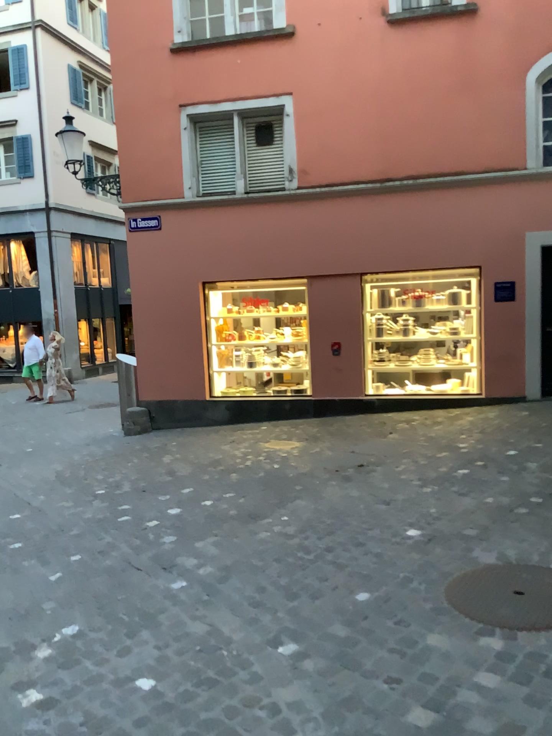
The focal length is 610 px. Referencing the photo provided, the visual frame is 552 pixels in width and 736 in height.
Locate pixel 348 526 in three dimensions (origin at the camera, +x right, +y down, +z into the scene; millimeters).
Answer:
(507, 1153, 4250)

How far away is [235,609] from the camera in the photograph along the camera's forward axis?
3.16 metres

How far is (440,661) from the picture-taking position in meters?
2.53

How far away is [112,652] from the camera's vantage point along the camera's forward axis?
282 cm

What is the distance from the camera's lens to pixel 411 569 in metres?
3.45

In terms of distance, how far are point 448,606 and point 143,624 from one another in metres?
1.52

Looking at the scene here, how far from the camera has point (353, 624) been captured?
114 inches

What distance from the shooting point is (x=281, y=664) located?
261 centimetres

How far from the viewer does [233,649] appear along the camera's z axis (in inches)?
109

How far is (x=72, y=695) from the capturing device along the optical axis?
8.16 ft

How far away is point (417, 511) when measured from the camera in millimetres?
4391

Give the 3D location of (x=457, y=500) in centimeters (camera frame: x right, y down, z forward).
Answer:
(135, 104, 453)

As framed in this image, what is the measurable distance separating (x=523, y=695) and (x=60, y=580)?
2.72 metres

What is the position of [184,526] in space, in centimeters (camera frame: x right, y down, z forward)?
(-69, 127, 468)
